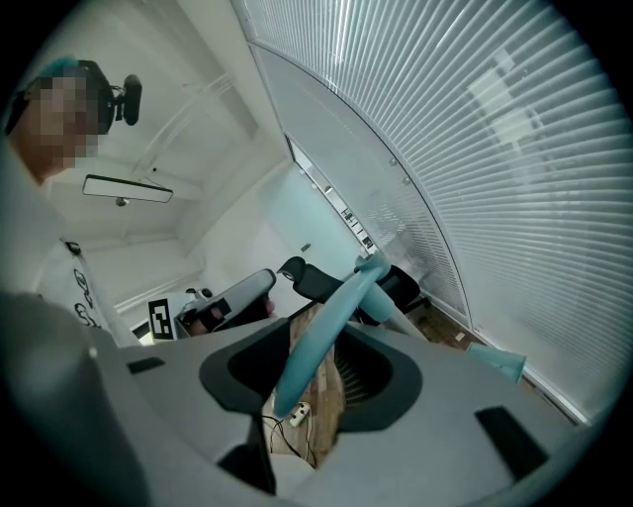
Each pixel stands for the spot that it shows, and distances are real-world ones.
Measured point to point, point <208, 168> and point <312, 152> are 2.45 meters apart.
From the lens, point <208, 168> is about 2.42 meters away.
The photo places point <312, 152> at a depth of 1.38 meters.
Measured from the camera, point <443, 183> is 0.41 meters away.
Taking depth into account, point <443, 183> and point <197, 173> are 3.57 meters apart.
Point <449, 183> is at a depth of 0.39 meters.
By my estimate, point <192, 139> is 1.66 meters from the camera.
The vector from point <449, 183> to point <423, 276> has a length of 0.90 meters.
